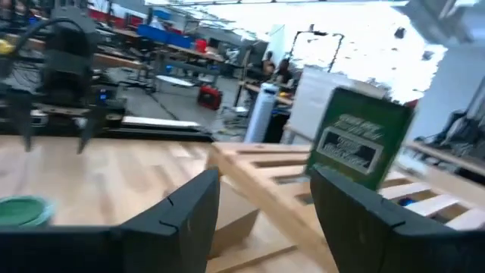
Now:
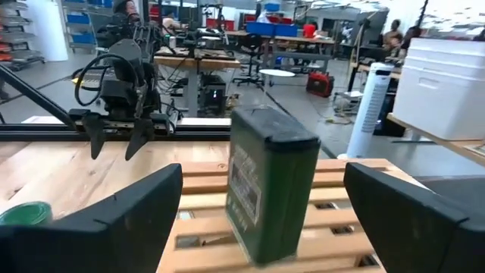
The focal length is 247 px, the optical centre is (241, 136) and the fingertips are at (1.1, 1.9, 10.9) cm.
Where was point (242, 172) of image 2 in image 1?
[347, 136]
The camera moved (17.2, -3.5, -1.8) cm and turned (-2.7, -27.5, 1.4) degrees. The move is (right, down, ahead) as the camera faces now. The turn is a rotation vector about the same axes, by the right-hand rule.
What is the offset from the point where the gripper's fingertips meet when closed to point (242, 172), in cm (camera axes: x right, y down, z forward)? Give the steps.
Match in image 1: (347, 136)
Lens distortion: small
Corrected for the turn = (347, 136) rotated by (2.7, 27.5, -1.4) degrees = (543, 116)
Disparity in x = 543 − 242 = 301 px
Pixels from centre = 543 − 241 = 302 px
Depth = (focal length × move right − pixels from centre × move ahead) / disparity = (247 × 17.2 − 302 × (-1.8)) / 301 = (4248.4 − (-543.6)) / 301 = 4792 / 301 = 15.9 cm
Right of the camera = (x − centre x) × depth / focal length = (242 − 241) × 15.9 / 247 = 0.1 cm
Down from the camera = (y − centre y) × depth / focal length = (172 − 136) × 15.9 / 247 = 2.3 cm
From the fingertips = (right, down, depth) − fingertips = (0.1, 2.3, 15.9) − (1.1, 1.9, 10.9) = (-1.0, 0.4, 5.0) cm
Would closing now pinch that exact spot? no
